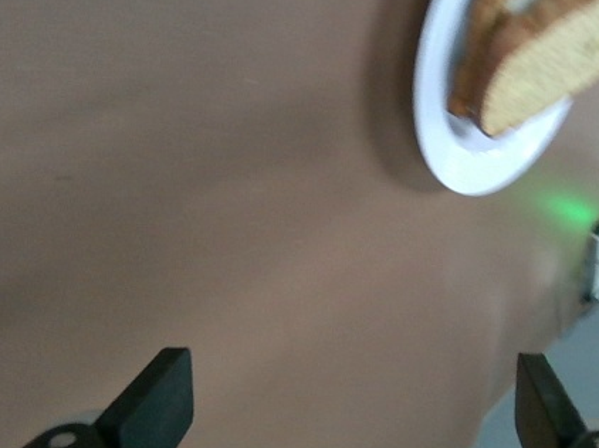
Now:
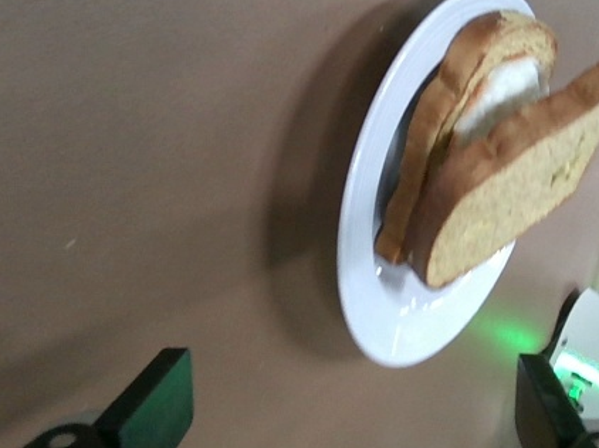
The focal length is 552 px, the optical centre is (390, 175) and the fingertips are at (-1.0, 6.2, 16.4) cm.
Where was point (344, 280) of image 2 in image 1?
[419, 120]
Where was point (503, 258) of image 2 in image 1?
[552, 123]
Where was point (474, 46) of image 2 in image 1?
out of view
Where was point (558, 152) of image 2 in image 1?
[589, 25]
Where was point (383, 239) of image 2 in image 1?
[453, 98]
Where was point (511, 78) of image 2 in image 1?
out of view
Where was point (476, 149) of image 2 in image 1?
[518, 21]
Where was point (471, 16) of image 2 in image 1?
out of view
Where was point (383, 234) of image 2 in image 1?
[453, 95]
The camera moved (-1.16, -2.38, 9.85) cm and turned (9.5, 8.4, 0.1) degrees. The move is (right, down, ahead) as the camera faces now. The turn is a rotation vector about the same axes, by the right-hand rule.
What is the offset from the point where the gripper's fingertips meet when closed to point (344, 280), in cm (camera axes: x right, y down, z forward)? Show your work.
Same point in image 1: (419, 120)
Lens distortion: small
Corrected for the turn = (419, 120) rotated by (-9.5, -8.4, -0.1) degrees = (338, 212)
Disparity in y = 212 − 280 = -68 px
Pixels from centre = 212 − 175 = 37 px
Depth = (focal length × move down − pixels from centre × move ahead) / disparity = (552 × (-2.38) − 37 × 9.85) / (-68) = (-1313.76 − 364.45) / (-68) = -1678.21 / (-68) = 24.7 cm
Right of the camera = (x − centre x) × depth / focal length = (344 − 390) × 24.7 / 552 = -2.1 cm
Down from the camera = (y − centre y) × depth / focal length = (280 − 175) × 24.7 / 552 = 4.7 cm
Offset = (right, down, depth) − fingertips = (-2.1, 4.7, 24.7) − (-1.0, 6.2, 16.4) = (-1.1, -1.5, 8.3) cm
Between the fingers? no
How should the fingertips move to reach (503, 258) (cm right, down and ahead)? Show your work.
Same point in image 1: (552, 123)
Lens distortion: small
Corrected for the turn = (552, 123) rotated by (-9.5, -8.4, -0.1) degrees = (467, 215)
Disparity in y = 215 − 258 = -43 px
Pixels from centre = 215 − 175 = 40 px
Depth = (focal length × move down − pixels from centre × move ahead) / disparity = (552 × (-2.38) − 40 × 9.85) / (-43) = (-1313.76 − 394) / (-43) = -1707.76 / (-43) = 39.7 cm
Right of the camera = (x − centre x) × depth / focal length = (503 − 390) × 39.7 / 552 = 8.1 cm
Down from the camera = (y − centre y) × depth / focal length = (258 − 175) × 39.7 / 552 = 6.0 cm
Offset = (right, down, depth) − fingertips = (8.1, 6.0, 39.7) − (-1.0, 6.2, 16.4) = (9.1, -0.2, 23.3) cm
Between the fingers? no
